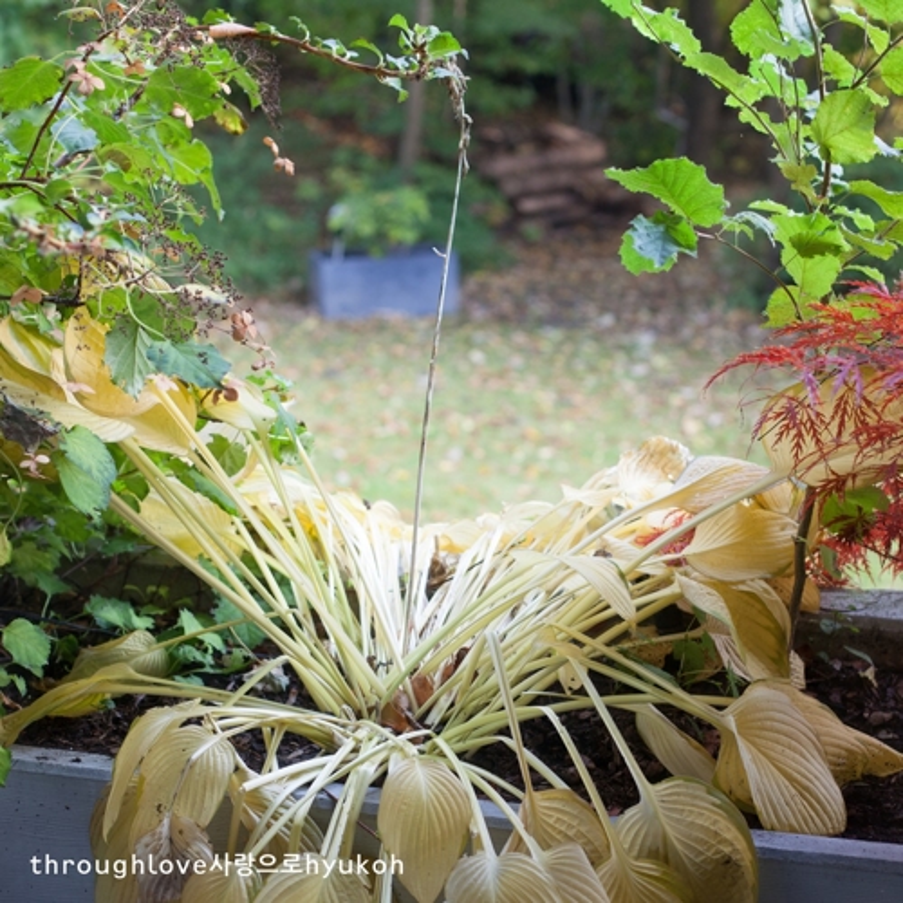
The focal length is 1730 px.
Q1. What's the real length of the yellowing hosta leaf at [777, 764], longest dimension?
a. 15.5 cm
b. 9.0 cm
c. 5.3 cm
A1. a

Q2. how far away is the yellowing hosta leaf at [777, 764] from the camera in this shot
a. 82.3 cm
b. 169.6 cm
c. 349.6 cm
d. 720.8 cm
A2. b

